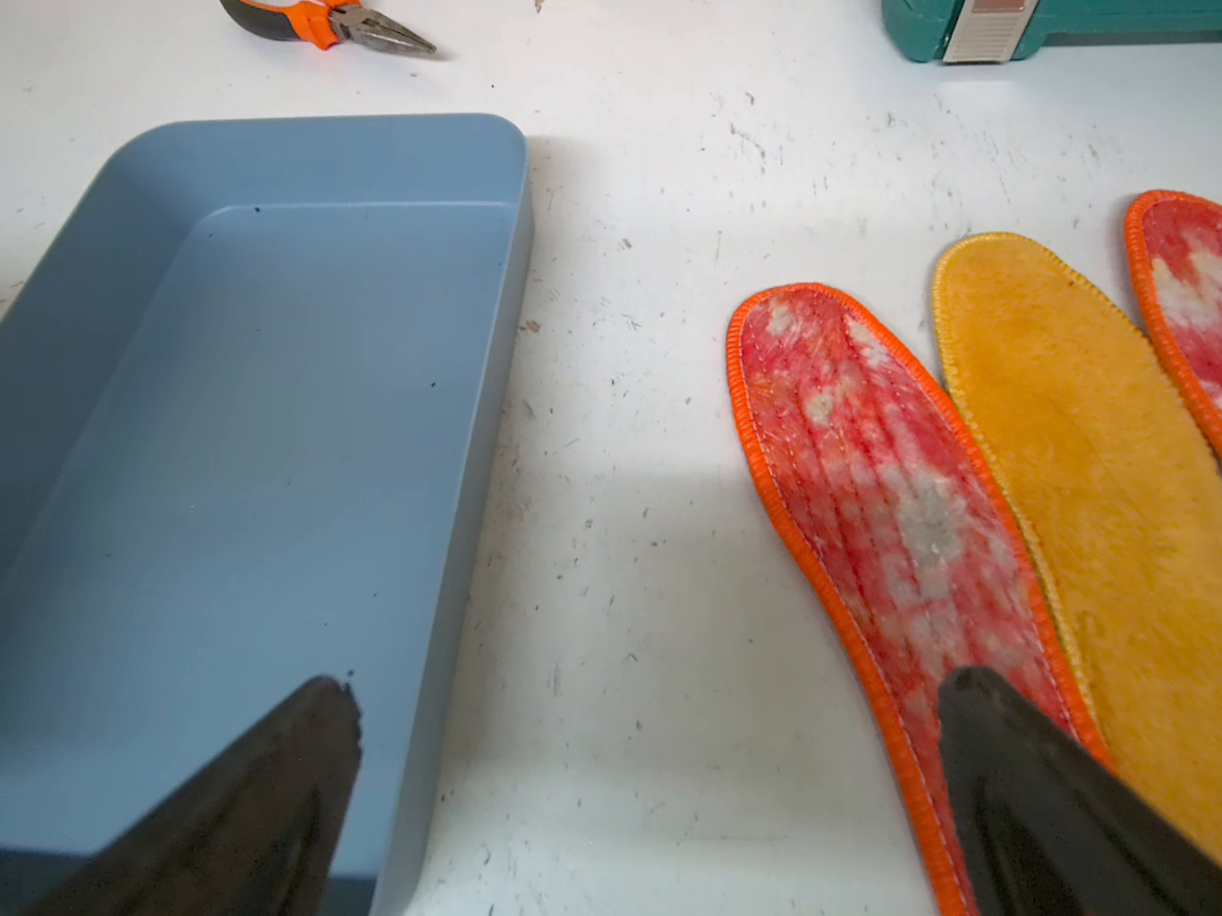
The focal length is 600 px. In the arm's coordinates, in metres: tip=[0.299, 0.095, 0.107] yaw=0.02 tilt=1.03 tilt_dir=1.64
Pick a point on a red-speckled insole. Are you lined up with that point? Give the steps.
Red-speckled insole: at (877, 487)
Going straight down, the gripper lands at: (666, 745)
Gap right in the picture ≈ 0.073 m
Gap up in the picture ≈ 0.072 m
Picture right, in the arm's axes = (cos(yaw), sin(yaw)) = (cos(0.02), sin(0.02)) = (1.000, 0.020)
Picture up, in the arm's axes = (-sin(yaw), cos(yaw)) = (-0.020, 1.000)
Move = gap right × picture right + gap up × picture up = 0.073 × (1.000, 0.020) + 0.072 × (-0.020, 1.000) = (0.072, 0.073) m
Target = tip + move = (0.299, 0.095) + (0.072, 0.073) = (0.371, 0.168) m
Distance to move = √(0.072² + 0.073²) = 0.103 m
Lined up (within 0.02 m)? 0.103 ≥ 0.02, so no
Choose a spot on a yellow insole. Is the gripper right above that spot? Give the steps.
Yellow insole: at (1062, 391)
Going straight down, the gripper lands at: (666, 745)
Gap right in the picture ≈ 0.144 m
Gap up in the picture ≈ 0.104 m
Picture right, in the arm's axes = (cos(yaw), sin(yaw)) = (cos(0.02), sin(0.02)) = (1.000, 0.020)
Picture up, in the arm's axes = (-sin(yaw), cos(yaw)) = (-0.020, 1.000)
Move = gap right × picture right + gap up × picture up = 0.144 × (1.000, 0.020) + 0.104 × (-0.020, 1.000) = (0.142, 0.107) m
Target = tip + move = (0.299, 0.095) + (0.142, 0.107) = (0.441, 0.202) m
Distance to move = √(0.142² + 0.107²) = 0.178 m
Lined up (within 0.02 m)? 0.178 ≥ 0.02, so no
